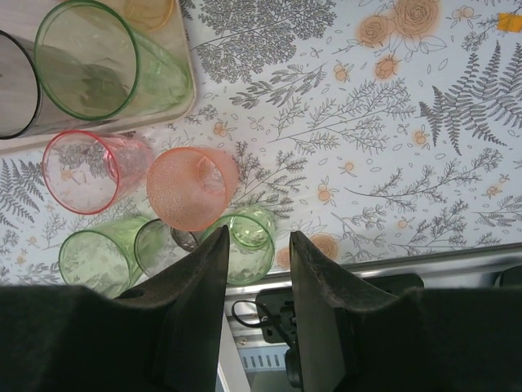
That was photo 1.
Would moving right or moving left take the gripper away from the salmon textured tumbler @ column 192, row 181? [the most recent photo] right
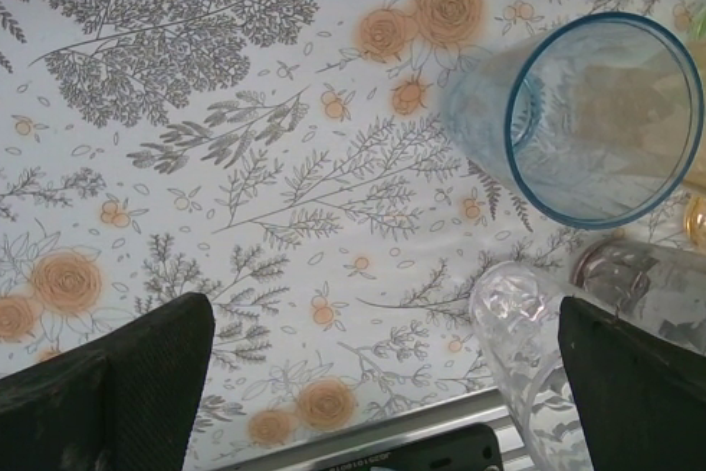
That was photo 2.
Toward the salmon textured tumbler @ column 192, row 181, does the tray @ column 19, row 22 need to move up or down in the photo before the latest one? down
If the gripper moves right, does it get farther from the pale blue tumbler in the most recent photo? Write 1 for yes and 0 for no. 0
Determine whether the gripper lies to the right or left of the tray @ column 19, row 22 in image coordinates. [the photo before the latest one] right
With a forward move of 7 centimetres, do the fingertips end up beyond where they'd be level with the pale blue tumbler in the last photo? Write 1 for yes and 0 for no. 0
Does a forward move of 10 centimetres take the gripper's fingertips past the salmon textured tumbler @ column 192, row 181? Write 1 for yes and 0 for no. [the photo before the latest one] 0
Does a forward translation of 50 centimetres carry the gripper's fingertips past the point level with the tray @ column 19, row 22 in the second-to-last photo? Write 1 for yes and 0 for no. 1
